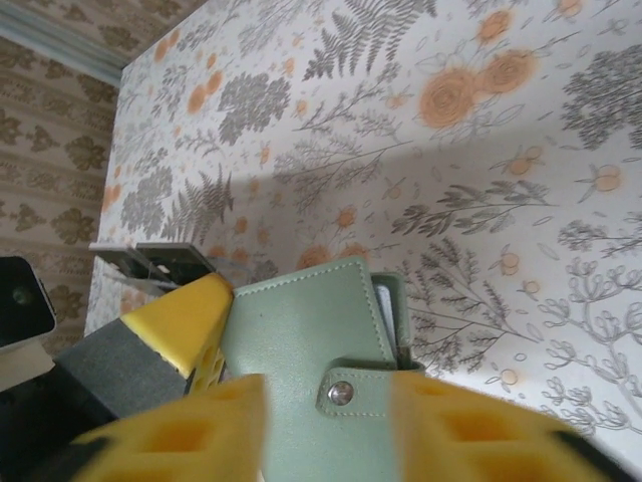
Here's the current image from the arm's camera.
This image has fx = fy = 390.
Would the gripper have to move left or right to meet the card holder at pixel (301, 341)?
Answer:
Left
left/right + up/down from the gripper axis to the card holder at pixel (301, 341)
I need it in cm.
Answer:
1.0cm left, 3.5cm down
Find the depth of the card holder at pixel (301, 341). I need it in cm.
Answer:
16.2cm
